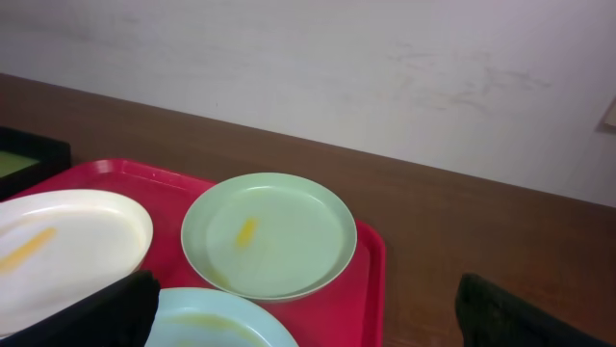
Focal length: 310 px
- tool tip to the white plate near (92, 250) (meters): 0.306
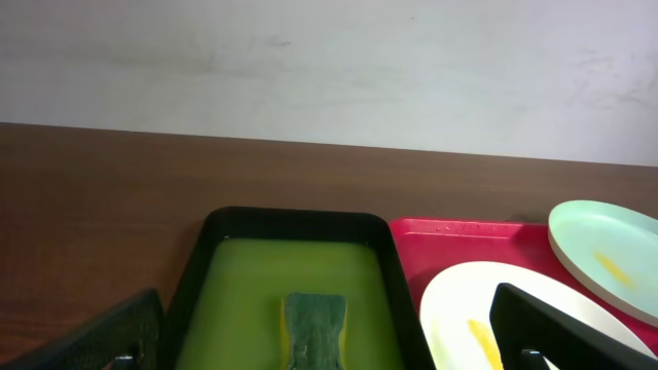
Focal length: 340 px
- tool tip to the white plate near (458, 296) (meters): 0.264
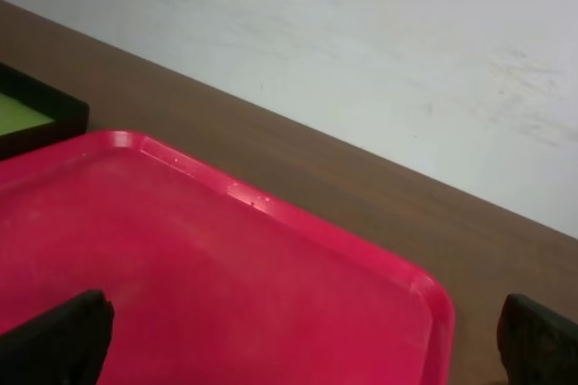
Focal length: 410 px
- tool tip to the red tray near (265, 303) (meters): 0.239
